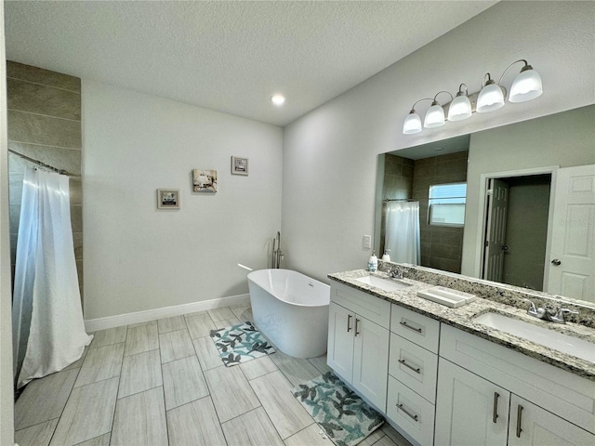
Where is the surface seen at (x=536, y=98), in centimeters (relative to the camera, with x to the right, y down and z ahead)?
(134, -69, 129)

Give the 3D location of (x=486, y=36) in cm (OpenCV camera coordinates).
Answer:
(120, -119, 146)

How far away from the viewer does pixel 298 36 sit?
5.65 ft

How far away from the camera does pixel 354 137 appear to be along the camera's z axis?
2.40m

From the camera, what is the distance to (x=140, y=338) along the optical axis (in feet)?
8.01

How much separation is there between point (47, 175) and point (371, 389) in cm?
304

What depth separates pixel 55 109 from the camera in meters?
2.26

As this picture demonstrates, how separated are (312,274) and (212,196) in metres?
1.71

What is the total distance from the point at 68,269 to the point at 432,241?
3.16 meters

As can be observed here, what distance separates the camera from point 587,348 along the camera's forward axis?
0.99 m

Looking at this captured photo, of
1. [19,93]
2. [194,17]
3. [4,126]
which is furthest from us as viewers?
[19,93]

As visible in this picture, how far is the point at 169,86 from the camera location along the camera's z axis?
8.19 ft

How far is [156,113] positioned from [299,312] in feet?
9.09

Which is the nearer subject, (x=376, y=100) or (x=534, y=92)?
(x=534, y=92)

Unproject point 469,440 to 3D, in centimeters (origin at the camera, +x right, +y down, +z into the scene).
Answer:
(79, 101, 107)

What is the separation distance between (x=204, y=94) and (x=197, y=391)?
291 centimetres

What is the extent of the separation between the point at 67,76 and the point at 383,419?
13.4 ft

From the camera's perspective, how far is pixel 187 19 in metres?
1.59

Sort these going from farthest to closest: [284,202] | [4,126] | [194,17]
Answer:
[284,202] → [194,17] → [4,126]

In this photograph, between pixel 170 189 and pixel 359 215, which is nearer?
pixel 359 215

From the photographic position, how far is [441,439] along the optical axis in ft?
3.84

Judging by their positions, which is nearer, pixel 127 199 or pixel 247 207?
pixel 127 199

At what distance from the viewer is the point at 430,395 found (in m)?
1.22
